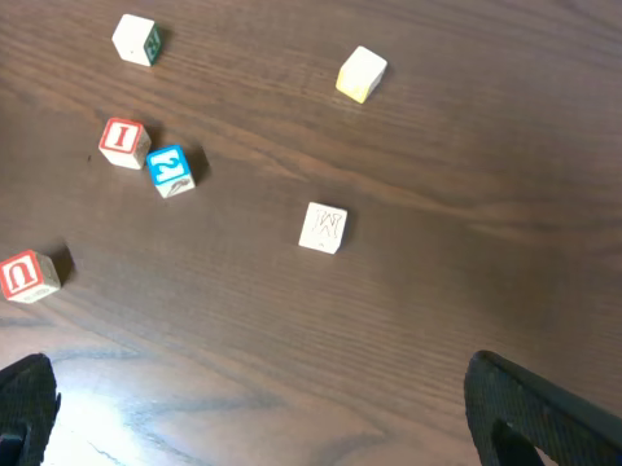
Question: Sliding a ruler held flat across the picture from its top edge downward, which of the red-printed block at (126, 141) or the pale block at (323, 232) does the ruler reach first?
1. the red-printed block 2. the pale block
Answer: 1. the red-printed block

Question: If a plate must go to the left of both the pale block at (323, 232) and the red-printed block at (126, 141) in the image, which one must it go beside, the pale block at (323, 232) or the red-printed block at (126, 141)?
1. the red-printed block 2. the pale block
Answer: 1. the red-printed block

Question: Does a push to the left in the image carry the pale block at (323, 232) away from or toward the red-printed block at (126, 141)?
1. away from 2. toward
Answer: 2. toward

